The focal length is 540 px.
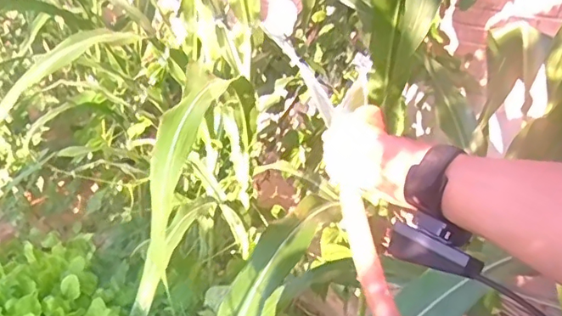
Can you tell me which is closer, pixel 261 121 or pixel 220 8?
pixel 220 8

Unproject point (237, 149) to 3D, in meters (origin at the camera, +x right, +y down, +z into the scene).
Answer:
(-0.139, -0.026, 1.717)

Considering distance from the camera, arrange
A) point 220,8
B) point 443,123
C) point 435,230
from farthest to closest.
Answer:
point 220,8
point 443,123
point 435,230

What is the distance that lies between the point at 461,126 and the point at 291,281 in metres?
1.104

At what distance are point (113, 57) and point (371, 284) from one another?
216.3cm

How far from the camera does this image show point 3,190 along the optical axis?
264.1 centimetres

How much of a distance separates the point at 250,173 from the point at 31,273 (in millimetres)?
981

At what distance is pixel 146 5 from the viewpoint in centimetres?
226.9

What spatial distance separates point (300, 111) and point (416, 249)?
1.888 metres

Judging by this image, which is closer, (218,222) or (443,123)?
(443,123)

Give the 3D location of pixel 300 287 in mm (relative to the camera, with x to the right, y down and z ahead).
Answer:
(74, 480, 2007)

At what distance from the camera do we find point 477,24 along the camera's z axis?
74.80 inches

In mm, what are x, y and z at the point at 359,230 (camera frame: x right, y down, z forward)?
(68, 63, 469)

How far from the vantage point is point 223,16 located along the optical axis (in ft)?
5.398

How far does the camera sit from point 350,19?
6.814 ft

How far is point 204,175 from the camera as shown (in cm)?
189.2

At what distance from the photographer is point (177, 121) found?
1042 mm

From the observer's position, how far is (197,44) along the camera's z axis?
1.885 meters

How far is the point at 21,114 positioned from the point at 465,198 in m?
2.559

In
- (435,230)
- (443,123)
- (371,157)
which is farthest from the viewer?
(443,123)

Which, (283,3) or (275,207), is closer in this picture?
(275,207)

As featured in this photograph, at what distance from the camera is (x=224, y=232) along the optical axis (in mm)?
2079

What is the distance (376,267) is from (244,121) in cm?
114.9
